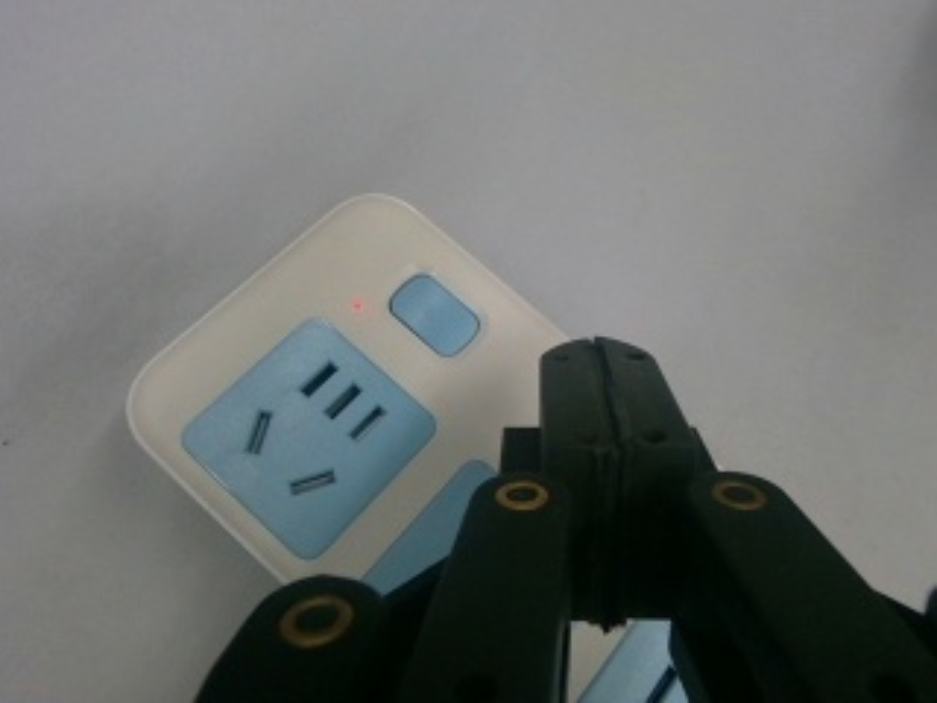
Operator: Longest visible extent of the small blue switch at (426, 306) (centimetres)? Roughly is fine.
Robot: approx. 2cm
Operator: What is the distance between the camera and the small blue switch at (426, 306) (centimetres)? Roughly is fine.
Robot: approx. 13cm
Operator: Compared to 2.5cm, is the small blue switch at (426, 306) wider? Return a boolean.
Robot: false
